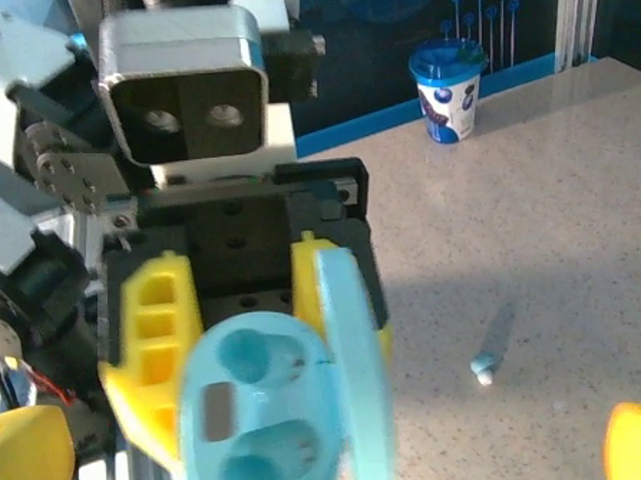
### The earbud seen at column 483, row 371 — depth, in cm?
44.7cm

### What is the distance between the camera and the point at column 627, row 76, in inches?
30.3in

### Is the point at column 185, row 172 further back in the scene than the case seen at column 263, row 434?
Yep

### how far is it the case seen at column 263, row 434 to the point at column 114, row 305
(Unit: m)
0.062m

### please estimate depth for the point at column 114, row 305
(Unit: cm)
16.7cm

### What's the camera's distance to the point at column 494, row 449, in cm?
40.8cm

